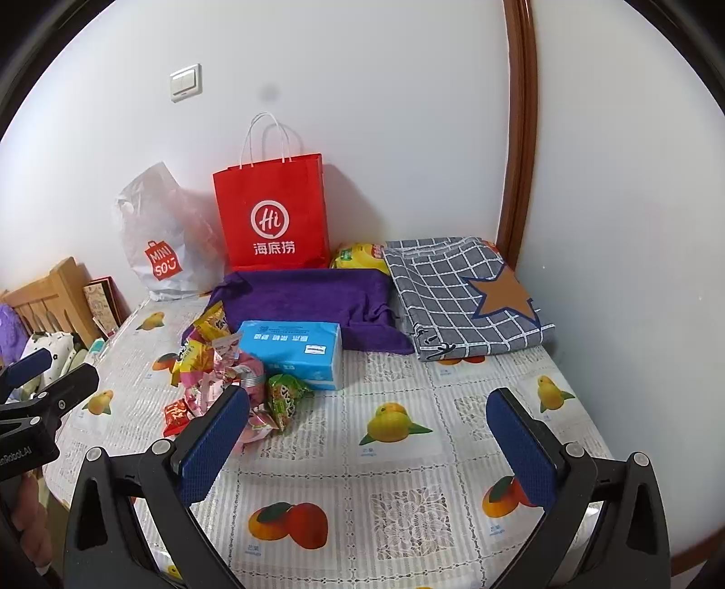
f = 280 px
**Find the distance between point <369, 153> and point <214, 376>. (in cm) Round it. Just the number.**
55

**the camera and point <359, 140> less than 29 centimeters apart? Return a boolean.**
False

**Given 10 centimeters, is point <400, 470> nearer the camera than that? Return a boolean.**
False

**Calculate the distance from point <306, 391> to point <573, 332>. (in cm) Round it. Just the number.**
52

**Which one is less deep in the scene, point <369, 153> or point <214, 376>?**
point <214, 376>

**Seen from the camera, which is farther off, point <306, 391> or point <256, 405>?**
point <306, 391>

